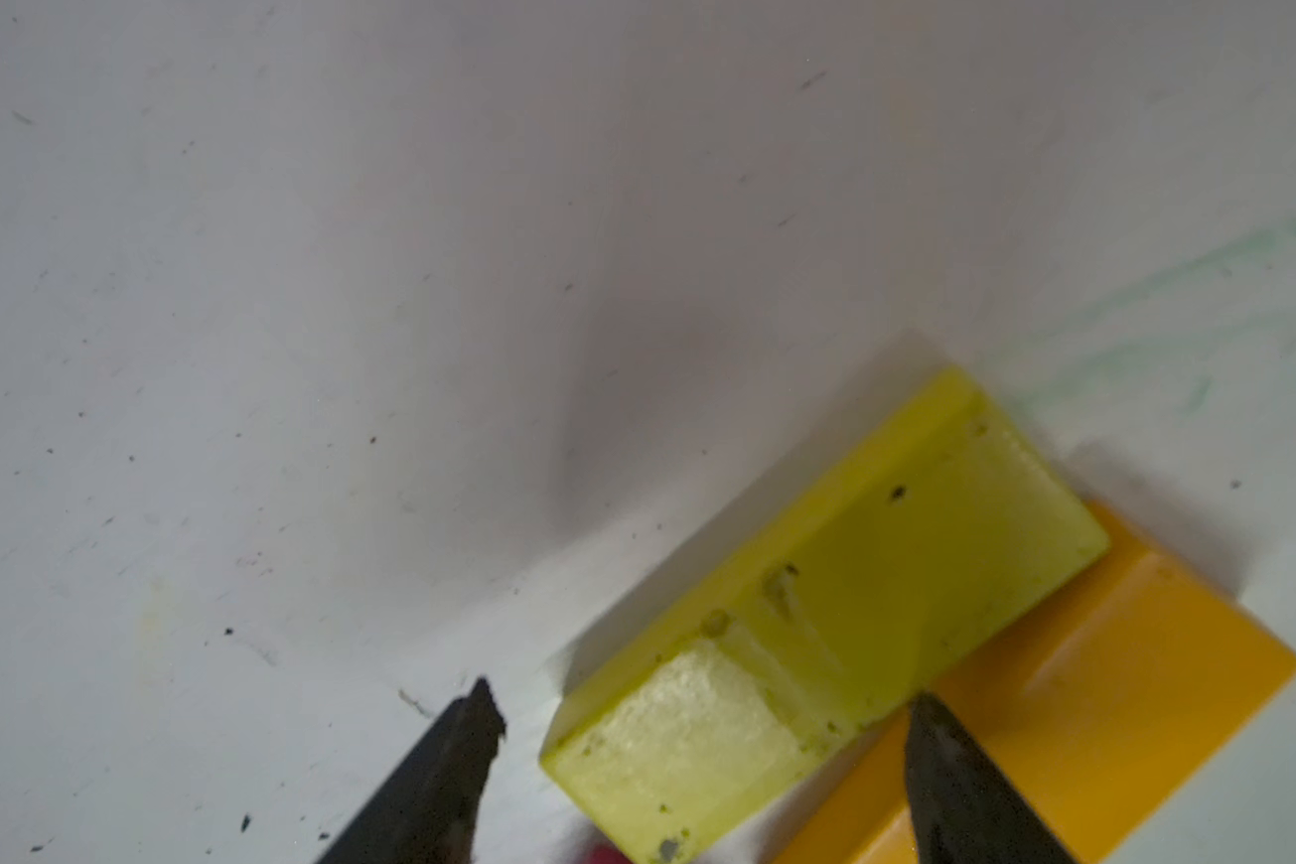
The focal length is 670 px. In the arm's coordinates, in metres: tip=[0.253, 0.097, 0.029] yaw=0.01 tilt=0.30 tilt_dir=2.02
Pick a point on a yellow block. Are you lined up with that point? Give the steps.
Yellow block: at (937, 532)
Where the gripper would land: (689, 692)
Error right in the image ≈ 0.035 m
Error up in the image ≈ 0.027 m
Image right, in the arm's axes = (cos(yaw), sin(yaw)) = (cos(0.01), sin(0.01)) = (1.000, 0.010)
Image up, in the arm's axes = (-sin(yaw), cos(yaw)) = (-0.010, 1.000)
Move = error right × image right + error up × image up = 0.035 × (1.000, 0.010) + 0.027 × (-0.010, 1.000) = (0.035, 0.027) m
Goal = tip + move = (0.253, 0.097) + (0.035, 0.027) = (0.288, 0.124) m
Length of the move = √(0.035² + 0.027²) = 0.044 m
Lined up (within 0.02 m)? 0.044 ≥ 0.02, so no
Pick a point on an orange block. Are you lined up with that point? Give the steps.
Orange block: at (1116, 685)
Where the gripper would land: (689, 692)
Error right in the image ≈ 0.061 m
Error up in the image ≈ 0.007 m
Image right, in the arm's axes = (cos(yaw), sin(yaw)) = (cos(0.01), sin(0.01)) = (1.000, 0.010)
Image up, in the arm's axes = (-sin(yaw), cos(yaw)) = (-0.010, 1.000)
Move = error right × image right + error up × image up = 0.061 × (1.000, 0.010) + 0.007 × (-0.010, 1.000) = (0.061, 0.008) m
Goal = tip + move = (0.253, 0.097) + (0.061, 0.008) = (0.314, 0.105) m
Length of the move = √(0.061² + 0.008²) = 0.062 m
Lined up (within 0.02 m)? 0.062 ≥ 0.02, so no
